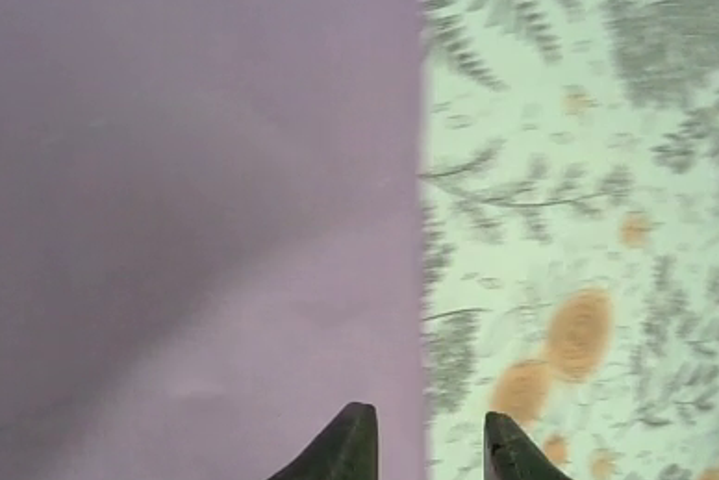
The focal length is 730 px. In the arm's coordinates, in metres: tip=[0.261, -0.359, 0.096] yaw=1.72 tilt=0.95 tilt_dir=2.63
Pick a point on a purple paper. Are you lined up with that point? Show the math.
Purple paper: pixel (130, 238)
Spot straight below the gripper: (247, 358)
Offset right in the image ≈ -0.031 m
Offset up in the image ≈ 0.036 m
Image right, in the arm's axes = (cos(yaw), sin(yaw)) = (cos(1.72), sin(1.72)) = (-0.149, 0.989)
Image up, in the arm's axes = (-sin(yaw), cos(yaw)) = (-0.989, -0.149)
Move = offset right * image right + offset up * image up = -0.031 * (-0.149, 0.989) + 0.036 * (-0.989, -0.149) = (-0.031, -0.036) m
New position = tip + move = (0.261, -0.359) + (-0.031, -0.036) = (0.230, -0.395) m
Length of the move = sqrt((-0.031)^2 + (-0.036)^2) = 0.048 m
Lined up (within 0.02 m)? 0.048 >= 0.02, so no
